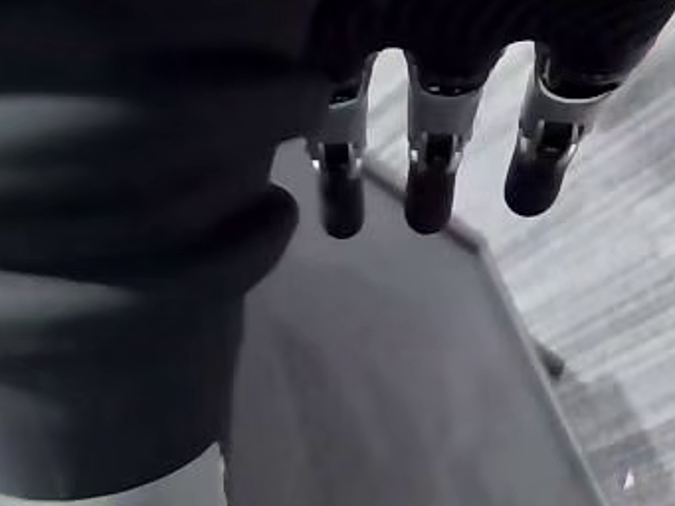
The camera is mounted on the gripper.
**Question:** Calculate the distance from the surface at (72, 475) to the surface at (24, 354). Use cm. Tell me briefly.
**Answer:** The distance is about 1.6 cm.

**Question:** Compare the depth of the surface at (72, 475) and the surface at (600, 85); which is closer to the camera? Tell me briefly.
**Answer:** The nearer one is the surface at (72, 475).

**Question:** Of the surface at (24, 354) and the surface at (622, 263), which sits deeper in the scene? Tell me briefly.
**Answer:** The surface at (622, 263) is further away.

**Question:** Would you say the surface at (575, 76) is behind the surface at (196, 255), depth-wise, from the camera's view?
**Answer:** Yes.

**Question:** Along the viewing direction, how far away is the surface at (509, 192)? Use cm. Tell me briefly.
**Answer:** Roughly 18.0 cm.

